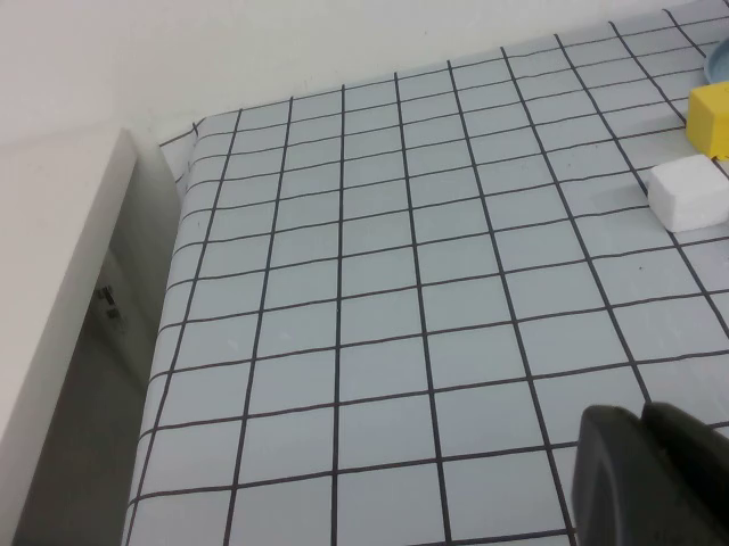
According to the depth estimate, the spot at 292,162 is 0.525 m from the camera.
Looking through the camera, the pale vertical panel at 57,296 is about 0.435 m away.
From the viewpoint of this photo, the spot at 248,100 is 0.609 m away.
